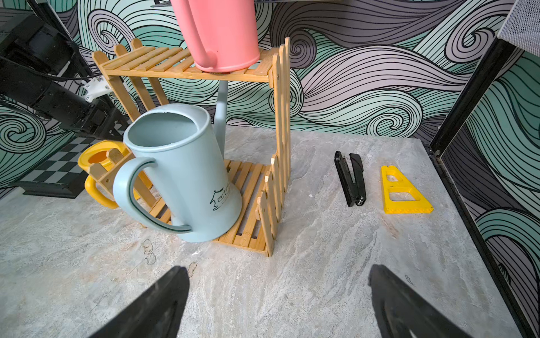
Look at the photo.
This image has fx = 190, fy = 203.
The gripper tips — how far from the rack at column 187, row 67?
A: 0.298 m
B: 0.196 m
A

